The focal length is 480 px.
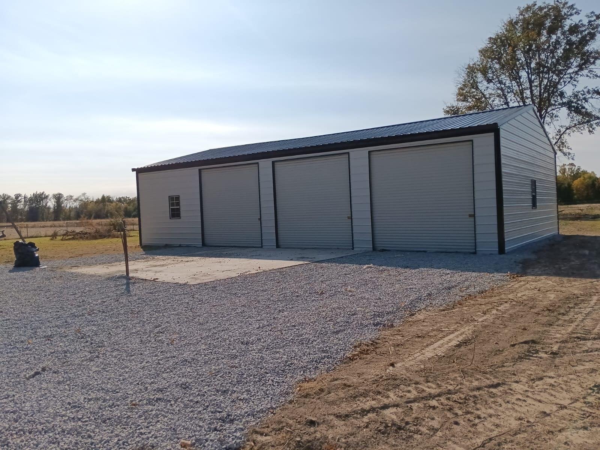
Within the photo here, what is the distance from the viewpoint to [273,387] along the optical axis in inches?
149

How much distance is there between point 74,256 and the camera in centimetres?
1575

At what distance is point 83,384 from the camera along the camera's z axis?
400 centimetres

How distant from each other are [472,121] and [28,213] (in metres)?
60.1

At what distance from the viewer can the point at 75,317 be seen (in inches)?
255

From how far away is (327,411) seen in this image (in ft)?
10.9

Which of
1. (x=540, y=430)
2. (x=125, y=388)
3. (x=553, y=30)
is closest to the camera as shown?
(x=540, y=430)

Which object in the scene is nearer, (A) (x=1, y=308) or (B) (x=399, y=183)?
(A) (x=1, y=308)

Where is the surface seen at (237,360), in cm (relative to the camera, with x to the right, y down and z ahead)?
(-57, 126, 445)

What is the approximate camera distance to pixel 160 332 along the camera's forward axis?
18.2 feet

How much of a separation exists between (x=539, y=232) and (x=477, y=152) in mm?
5722

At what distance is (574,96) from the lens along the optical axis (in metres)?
30.9

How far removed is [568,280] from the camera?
820 centimetres

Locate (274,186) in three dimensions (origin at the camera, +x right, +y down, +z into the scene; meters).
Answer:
(-0.82, -1.23, 15.57)

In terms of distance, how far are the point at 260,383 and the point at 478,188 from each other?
955cm

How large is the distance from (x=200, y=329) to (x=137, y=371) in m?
1.39

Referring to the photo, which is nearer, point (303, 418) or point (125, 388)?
point (303, 418)

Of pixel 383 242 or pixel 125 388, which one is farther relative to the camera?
pixel 383 242

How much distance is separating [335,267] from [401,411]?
22.9 ft

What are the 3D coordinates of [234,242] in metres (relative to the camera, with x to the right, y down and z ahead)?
(-2.29, 0.61, 16.81)

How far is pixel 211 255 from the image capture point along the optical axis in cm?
1408

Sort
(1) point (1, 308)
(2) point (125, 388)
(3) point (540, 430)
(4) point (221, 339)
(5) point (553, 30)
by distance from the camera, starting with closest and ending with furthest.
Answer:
(3) point (540, 430), (2) point (125, 388), (4) point (221, 339), (1) point (1, 308), (5) point (553, 30)

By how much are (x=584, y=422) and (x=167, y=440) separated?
8.66ft
